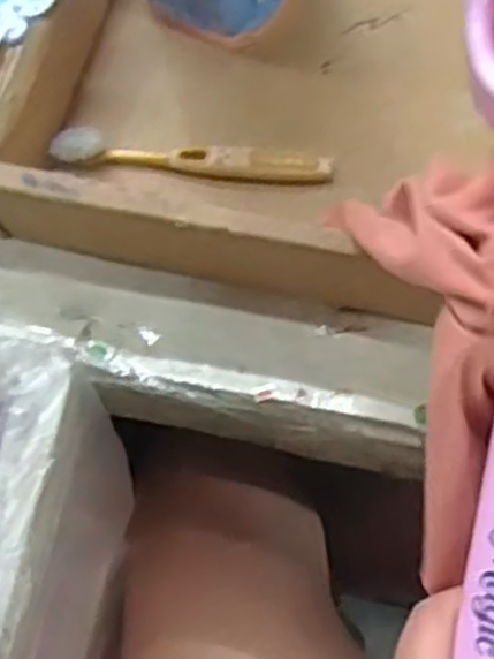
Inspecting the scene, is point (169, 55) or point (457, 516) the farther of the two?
point (169, 55)

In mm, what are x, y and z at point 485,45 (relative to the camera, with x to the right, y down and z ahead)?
(76, -90, 296)

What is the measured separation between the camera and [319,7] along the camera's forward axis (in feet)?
1.673

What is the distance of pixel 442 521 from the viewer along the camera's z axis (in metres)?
0.311

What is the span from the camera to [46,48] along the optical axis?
18.21 inches

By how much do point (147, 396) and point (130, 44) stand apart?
0.639 feet

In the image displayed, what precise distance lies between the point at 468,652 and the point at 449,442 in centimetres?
7.0

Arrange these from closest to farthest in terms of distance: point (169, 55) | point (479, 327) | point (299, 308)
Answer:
point (479, 327) < point (299, 308) < point (169, 55)

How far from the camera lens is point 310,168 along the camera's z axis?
46.1cm

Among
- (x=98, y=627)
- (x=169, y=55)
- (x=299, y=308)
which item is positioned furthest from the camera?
(x=98, y=627)

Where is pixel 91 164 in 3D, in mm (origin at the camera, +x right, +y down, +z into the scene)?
(-76, -81, 476)

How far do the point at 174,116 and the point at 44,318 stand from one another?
0.409 ft

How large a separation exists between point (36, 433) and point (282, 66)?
23.5 cm

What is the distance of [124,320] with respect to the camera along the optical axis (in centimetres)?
45.7

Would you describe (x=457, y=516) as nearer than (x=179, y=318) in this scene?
Yes

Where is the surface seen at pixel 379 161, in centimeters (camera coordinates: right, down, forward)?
(6.6, -8.3, 46.3)

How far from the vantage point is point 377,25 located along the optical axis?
49.8 cm

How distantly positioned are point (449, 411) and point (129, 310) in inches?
7.98

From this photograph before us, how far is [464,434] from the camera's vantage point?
0.997 ft

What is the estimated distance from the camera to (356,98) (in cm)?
48.4

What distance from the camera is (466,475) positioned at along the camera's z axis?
0.306 metres

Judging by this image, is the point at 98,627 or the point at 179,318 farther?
the point at 98,627

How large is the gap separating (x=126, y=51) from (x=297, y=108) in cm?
9.9
